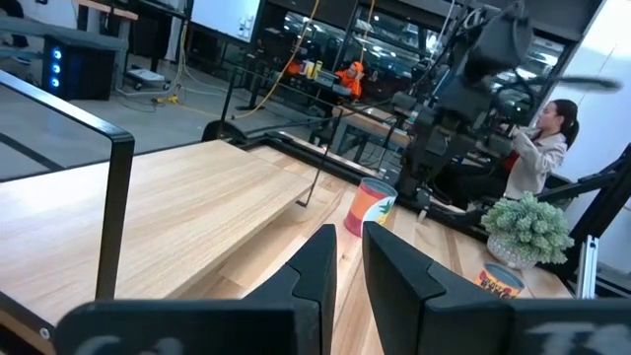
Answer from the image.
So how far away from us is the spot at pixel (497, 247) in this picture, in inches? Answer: I'd estimate 24.9 inches.
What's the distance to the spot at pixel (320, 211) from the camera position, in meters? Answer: It's about 0.561 meters away.
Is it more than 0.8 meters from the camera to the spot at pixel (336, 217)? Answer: Nope
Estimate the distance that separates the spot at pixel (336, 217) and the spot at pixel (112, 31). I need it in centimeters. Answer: That's roughly 324.5 centimeters.
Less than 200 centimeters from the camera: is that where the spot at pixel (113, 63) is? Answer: Nope
